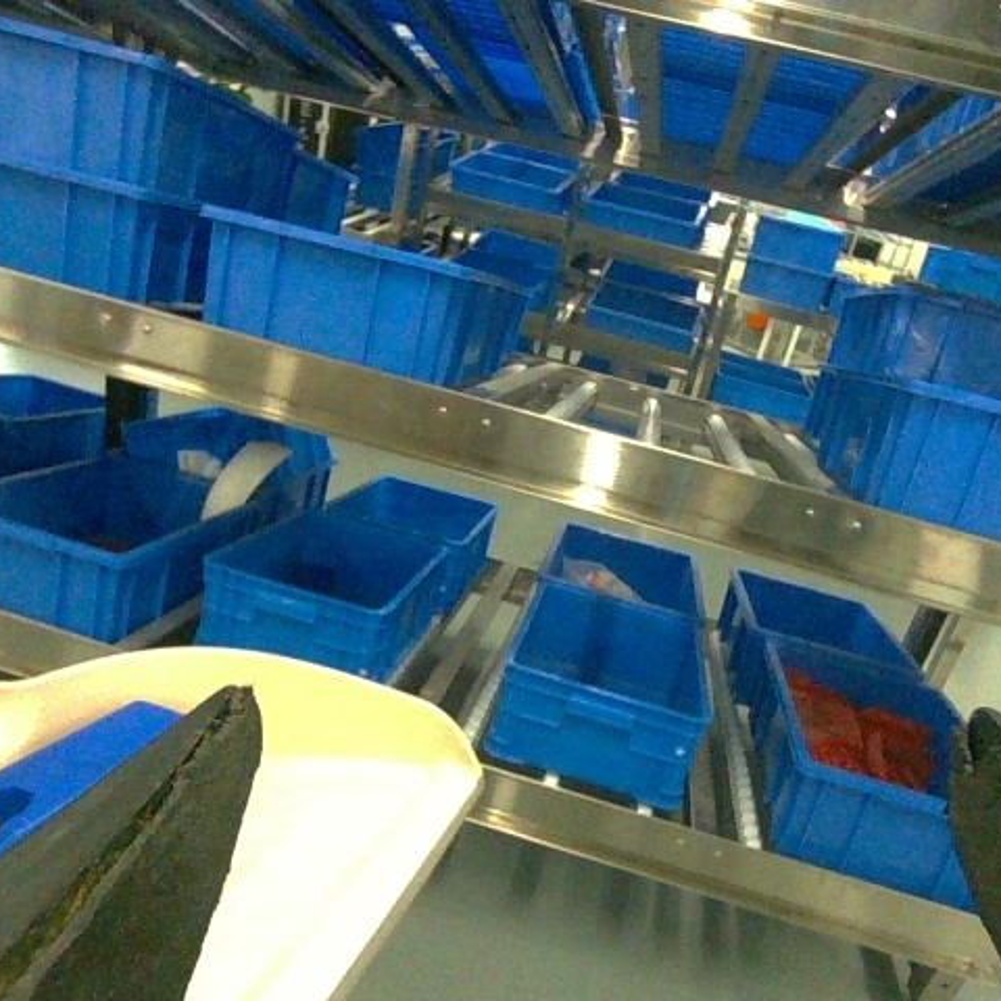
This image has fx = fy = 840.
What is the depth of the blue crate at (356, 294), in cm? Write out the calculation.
True size: about 15.4 cm
Edge pixels: (340, 360), (369, 245)
Apparent size = sqrt((369 - 340)^2 + (360 - 245)^2) = 119 px
Distance = focal length * true size / apparent size = 840 * 15.4 / 119 = 108.7 cm
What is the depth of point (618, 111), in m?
1.585
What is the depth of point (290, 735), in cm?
37.6
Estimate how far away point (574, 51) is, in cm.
132.2
